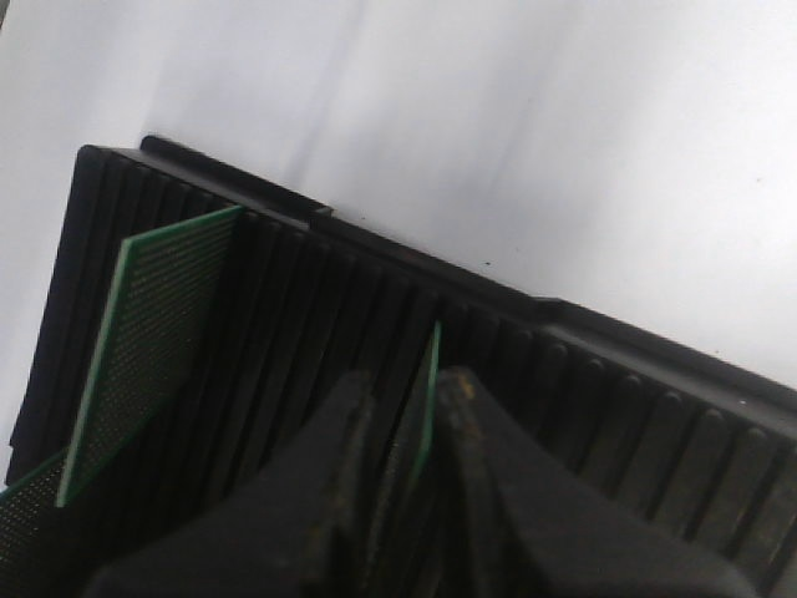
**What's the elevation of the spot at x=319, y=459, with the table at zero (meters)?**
0.122 m

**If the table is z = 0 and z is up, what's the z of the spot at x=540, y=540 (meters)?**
0.132 m

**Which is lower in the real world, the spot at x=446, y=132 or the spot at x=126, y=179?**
the spot at x=446, y=132

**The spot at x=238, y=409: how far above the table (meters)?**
0.033 m

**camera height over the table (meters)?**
0.197 m

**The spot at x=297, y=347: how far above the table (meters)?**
0.034 m

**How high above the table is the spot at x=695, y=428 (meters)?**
0.036 m

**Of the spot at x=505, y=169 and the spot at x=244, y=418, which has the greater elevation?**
the spot at x=244, y=418

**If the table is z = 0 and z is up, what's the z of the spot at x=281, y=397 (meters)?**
0.033 m

